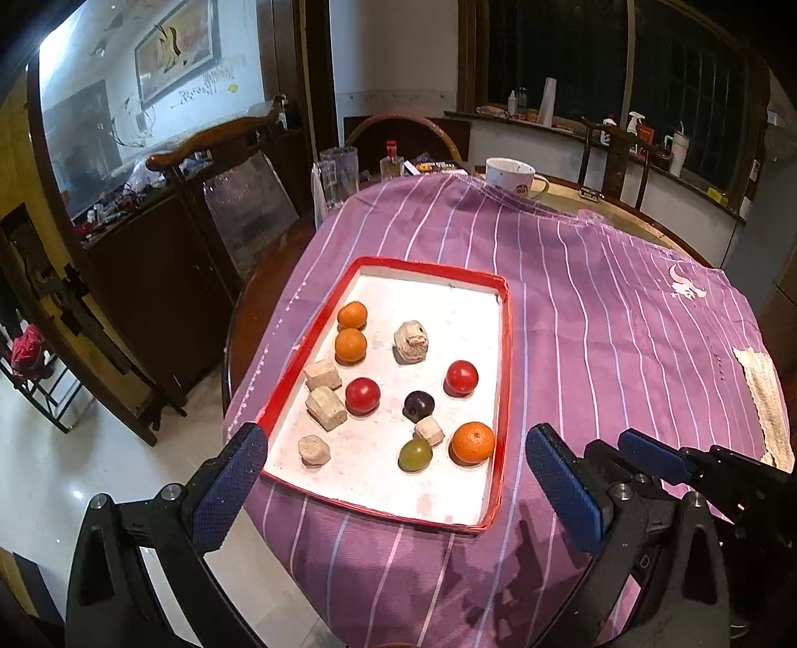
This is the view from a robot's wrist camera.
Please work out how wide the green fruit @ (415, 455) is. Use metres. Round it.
Approx. 0.03 metres
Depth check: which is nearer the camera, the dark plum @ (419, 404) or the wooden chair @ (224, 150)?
The dark plum
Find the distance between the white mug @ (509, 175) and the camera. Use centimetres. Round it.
Approx. 49 centimetres
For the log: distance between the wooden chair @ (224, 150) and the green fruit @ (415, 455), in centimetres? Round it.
Approx. 76 centimetres
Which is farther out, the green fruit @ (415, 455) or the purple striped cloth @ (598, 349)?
The purple striped cloth
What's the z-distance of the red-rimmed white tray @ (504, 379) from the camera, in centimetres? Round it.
Approx. 28 centimetres
